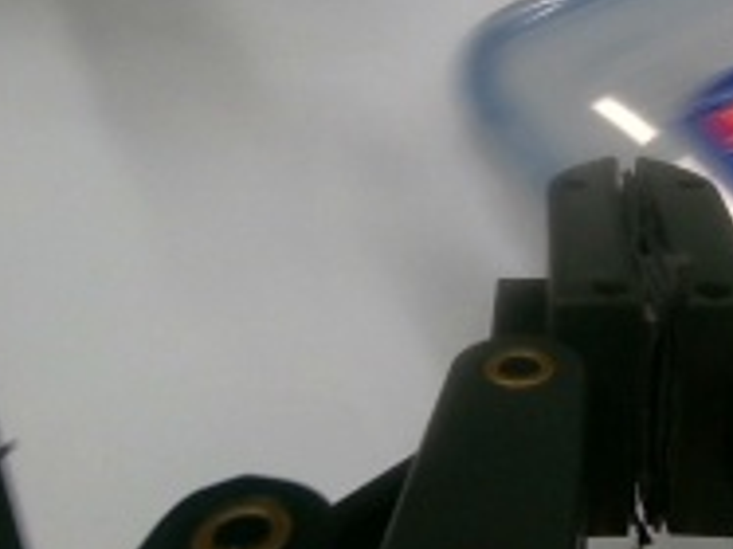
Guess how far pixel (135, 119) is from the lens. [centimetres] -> 24.5
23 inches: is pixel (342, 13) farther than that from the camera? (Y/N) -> N
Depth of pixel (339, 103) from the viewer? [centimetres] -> 23.6
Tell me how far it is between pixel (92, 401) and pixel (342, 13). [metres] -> 0.127
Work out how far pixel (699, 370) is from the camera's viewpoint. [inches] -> 2.7
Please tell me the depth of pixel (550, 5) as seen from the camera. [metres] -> 0.243
